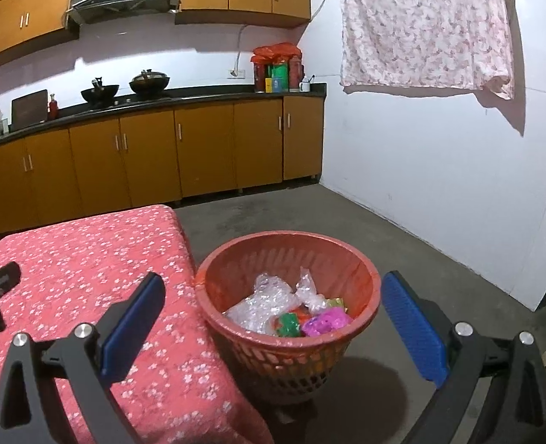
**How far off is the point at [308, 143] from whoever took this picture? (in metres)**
About 2.03 m

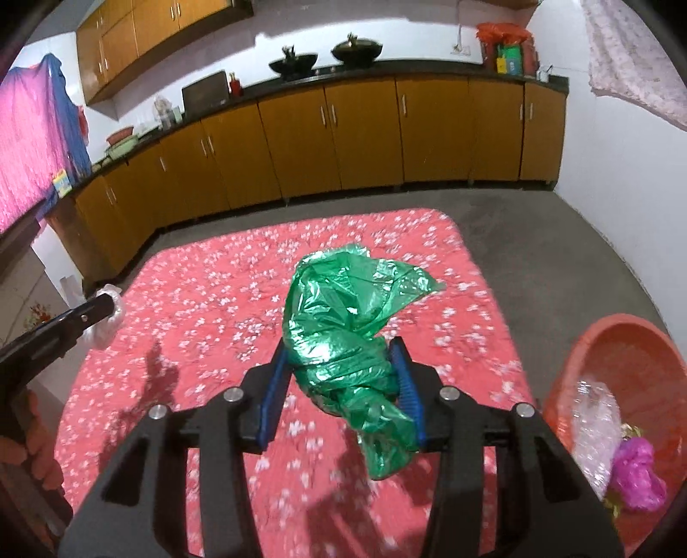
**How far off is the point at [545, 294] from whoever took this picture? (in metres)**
About 0.80 m

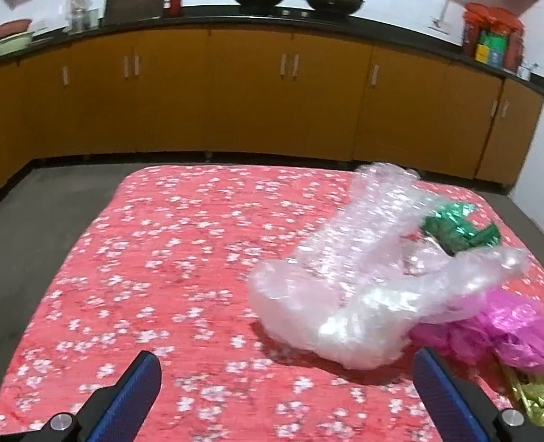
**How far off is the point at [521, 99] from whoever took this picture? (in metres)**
About 1.38 m

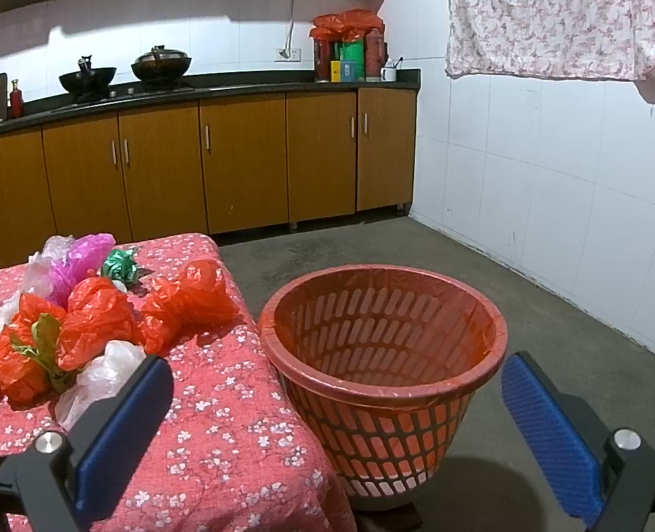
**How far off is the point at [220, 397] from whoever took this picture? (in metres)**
About 0.32 m

